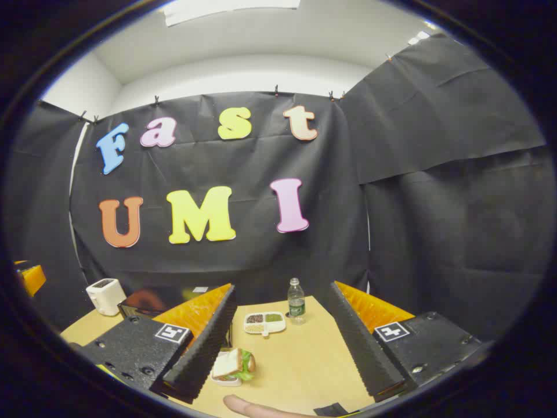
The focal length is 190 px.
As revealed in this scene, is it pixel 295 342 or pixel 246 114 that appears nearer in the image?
pixel 295 342

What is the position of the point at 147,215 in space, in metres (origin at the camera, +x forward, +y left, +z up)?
(0.798, 0.680, -0.036)

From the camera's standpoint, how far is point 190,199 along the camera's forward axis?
0.86 meters

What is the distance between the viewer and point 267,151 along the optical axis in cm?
92.4

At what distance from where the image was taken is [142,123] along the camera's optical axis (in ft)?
2.57

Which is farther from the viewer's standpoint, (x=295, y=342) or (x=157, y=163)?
(x=157, y=163)

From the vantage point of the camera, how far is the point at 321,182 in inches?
37.52

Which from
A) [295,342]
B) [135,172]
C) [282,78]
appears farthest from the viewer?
[282,78]

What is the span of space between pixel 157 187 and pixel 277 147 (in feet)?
2.22

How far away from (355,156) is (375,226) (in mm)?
454

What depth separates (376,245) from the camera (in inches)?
34.20

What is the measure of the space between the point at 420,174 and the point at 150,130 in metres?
1.36

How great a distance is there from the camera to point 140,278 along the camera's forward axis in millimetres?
725

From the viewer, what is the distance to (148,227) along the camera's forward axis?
0.79 meters

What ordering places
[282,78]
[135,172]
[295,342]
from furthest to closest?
[282,78] > [135,172] > [295,342]

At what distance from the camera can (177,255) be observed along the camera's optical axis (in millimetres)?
824

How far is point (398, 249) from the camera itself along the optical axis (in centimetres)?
70.9

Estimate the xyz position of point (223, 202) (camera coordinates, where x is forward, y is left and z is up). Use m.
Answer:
(0.894, 0.271, 0.038)

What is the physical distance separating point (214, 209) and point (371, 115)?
977 millimetres

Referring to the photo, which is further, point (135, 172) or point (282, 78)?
point (282, 78)

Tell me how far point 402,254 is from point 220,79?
5.158 feet

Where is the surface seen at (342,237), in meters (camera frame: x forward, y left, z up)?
(0.941, -0.339, -0.168)

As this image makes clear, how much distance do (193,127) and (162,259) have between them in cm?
81.5
